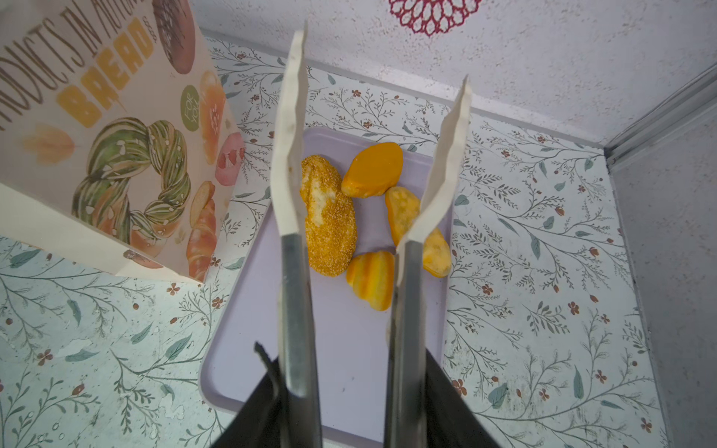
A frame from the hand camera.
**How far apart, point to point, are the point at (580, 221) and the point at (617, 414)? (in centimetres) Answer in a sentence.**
They're about 25.4 cm apart.

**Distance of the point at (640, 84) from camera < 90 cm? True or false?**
True

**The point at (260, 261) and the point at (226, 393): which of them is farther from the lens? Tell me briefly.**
Looks like the point at (260, 261).

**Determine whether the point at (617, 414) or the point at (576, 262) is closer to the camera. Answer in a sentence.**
That's the point at (617, 414).

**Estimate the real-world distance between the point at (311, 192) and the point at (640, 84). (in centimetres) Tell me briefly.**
About 59.0 cm apart.

